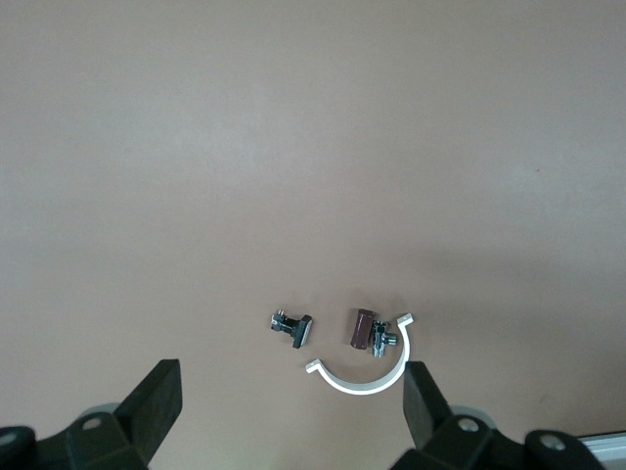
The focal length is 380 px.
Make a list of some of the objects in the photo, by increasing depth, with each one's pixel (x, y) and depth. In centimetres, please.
dark brown block: [365, 318], 62.0 cm
black metal connector: [380, 338], 62.2 cm
black metal connector: [298, 330], 62.5 cm
white curved plastic part: [359, 389], 64.3 cm

